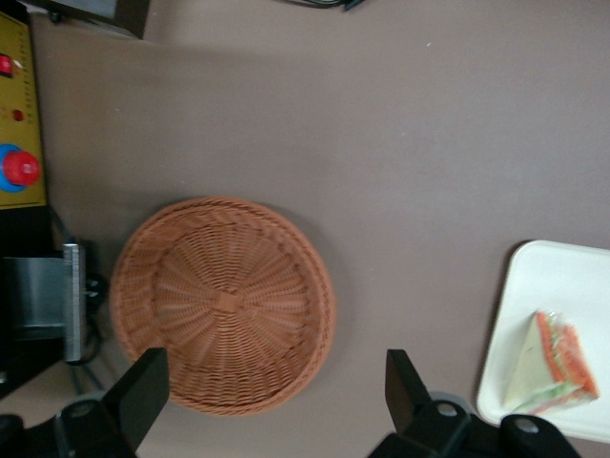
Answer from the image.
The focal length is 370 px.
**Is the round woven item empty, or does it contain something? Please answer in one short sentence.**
The round woven item is empty.

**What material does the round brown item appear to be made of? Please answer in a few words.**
Woven wicker or rattan

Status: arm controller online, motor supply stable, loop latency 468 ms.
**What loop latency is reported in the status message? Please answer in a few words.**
468 ms

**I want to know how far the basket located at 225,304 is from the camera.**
19.9 inches

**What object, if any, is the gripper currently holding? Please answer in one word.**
Nothing

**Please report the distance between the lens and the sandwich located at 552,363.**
17.0 inches

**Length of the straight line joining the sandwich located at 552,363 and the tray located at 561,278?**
4.8 inches

